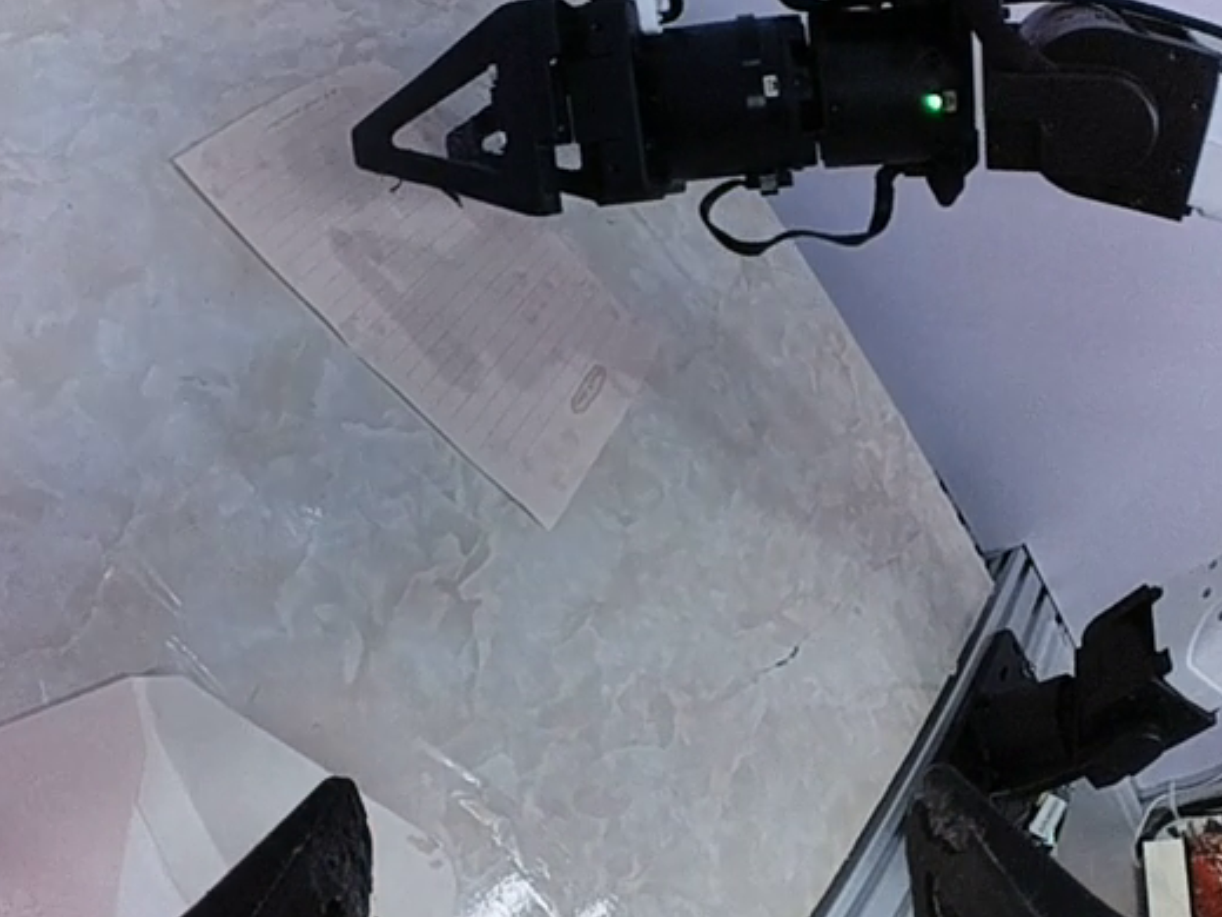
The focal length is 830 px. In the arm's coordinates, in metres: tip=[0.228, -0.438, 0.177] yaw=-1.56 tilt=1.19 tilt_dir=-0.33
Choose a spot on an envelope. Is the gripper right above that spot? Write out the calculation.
Envelope: at (85, 805)
Spot straight below the gripper: (263, 848)
Gap right in the image ≈ -0.053 m
Gap up in the image ≈ 0.002 m
Image right, in the arm's axes = (cos(yaw), sin(yaw)) = (cos(-1.56), sin(-1.56)) = (0.011, -1.000)
Image up, in the arm's axes = (-sin(yaw), cos(yaw)) = (1.000, 0.011)
Move = gap right * image right + gap up * image up = -0.053 * (0.011, -1.000) + 0.002 * (1.000, 0.011) = (0.001, 0.053) m
Goal = tip + move = (0.228, -0.438) + (0.001, 0.053) = (0.229, -0.385) m
Length of the move = sqrt(0.001^2 + 0.053^2) = 0.053 m
Lined up (within 0.02 m)? 0.053 >= 0.02, so no
